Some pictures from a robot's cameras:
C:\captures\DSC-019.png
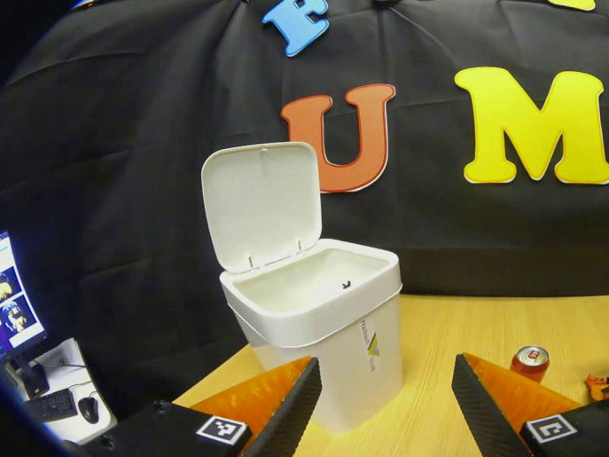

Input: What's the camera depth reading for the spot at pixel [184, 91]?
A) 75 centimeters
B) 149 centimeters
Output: A
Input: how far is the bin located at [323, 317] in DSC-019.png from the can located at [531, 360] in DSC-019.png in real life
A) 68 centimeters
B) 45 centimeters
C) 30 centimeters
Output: C
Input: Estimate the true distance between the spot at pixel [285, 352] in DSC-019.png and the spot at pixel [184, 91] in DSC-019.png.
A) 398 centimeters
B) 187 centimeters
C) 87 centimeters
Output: C
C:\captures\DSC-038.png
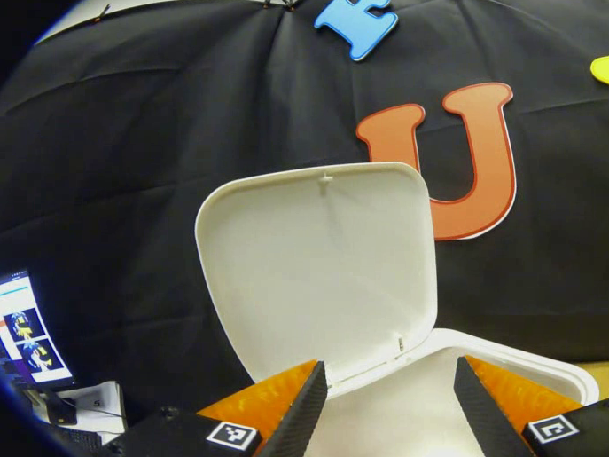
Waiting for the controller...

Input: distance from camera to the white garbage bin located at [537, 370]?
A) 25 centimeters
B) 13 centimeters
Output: B
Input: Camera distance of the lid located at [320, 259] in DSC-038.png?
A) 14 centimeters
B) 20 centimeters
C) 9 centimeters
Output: B
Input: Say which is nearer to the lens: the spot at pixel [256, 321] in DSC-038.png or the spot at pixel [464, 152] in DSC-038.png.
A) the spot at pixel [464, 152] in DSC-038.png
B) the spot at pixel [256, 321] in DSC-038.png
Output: B
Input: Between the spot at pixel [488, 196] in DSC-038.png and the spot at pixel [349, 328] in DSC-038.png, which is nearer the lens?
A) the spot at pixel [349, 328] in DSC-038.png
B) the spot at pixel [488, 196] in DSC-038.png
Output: A
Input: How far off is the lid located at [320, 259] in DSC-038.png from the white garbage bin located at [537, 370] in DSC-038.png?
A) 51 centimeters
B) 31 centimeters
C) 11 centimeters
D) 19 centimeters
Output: D
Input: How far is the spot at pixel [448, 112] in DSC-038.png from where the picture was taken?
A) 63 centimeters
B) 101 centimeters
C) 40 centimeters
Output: C
